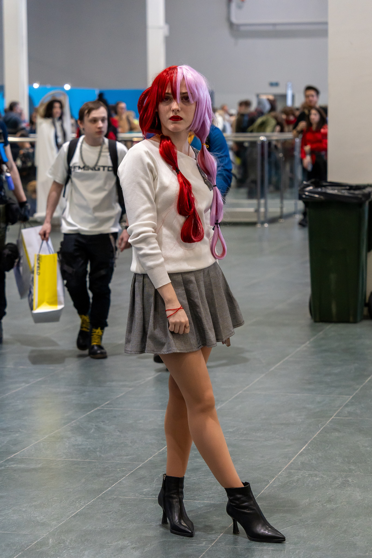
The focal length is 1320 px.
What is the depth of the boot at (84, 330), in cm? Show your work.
Endpoints: (85, 315), (82, 350)
True span ≈ 23.4 cm
Apparent span = sqrt((85 - 82)^2 + (350 - 315)^2) = 35 px
Depth = focal length * true span / apparent span = 1320 * 23.4 / 35 = 882.5 cm
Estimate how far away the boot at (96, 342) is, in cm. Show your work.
Endpoints: (94, 328), (98, 358)
True span ≈ 20.2 cm
Apparent span = sqrt((98 - 94)^2 + (358 - 328)^2) = 30 px
Depth = focal length * true span / apparent span = 1320 * 20.2 / 30 = 888.8 cm
